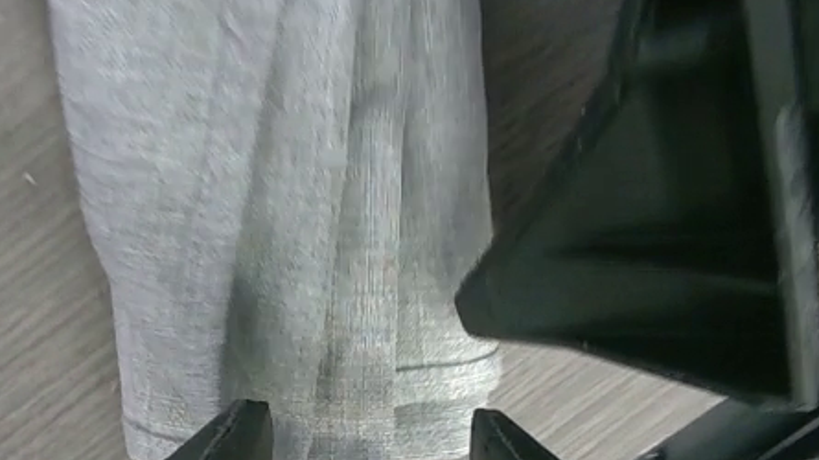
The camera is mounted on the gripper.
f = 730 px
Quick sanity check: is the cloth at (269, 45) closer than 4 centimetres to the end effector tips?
no
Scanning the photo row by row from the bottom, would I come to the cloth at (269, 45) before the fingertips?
no
